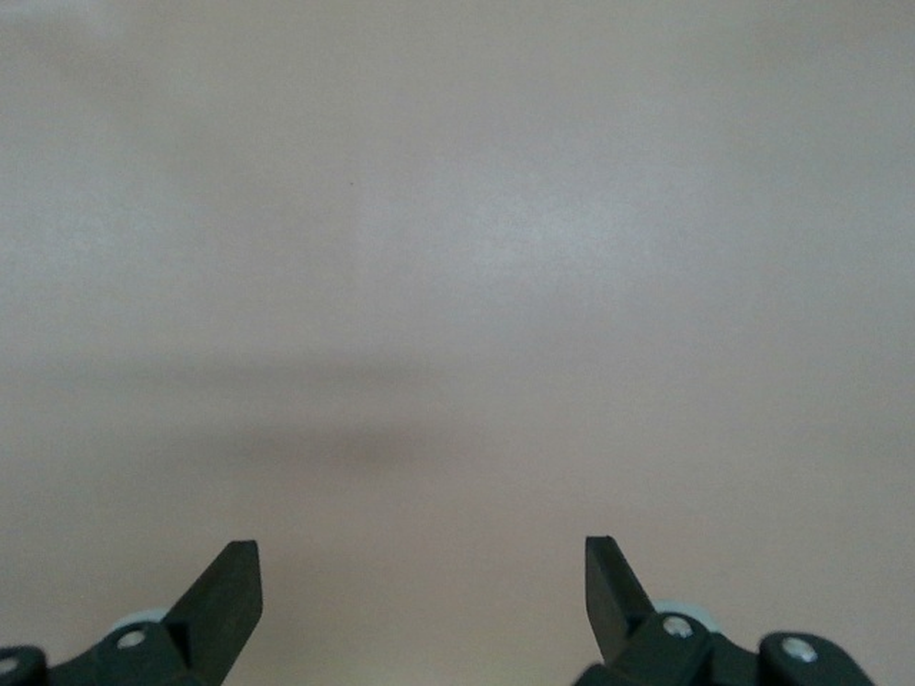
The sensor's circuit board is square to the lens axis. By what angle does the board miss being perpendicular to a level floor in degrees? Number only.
84

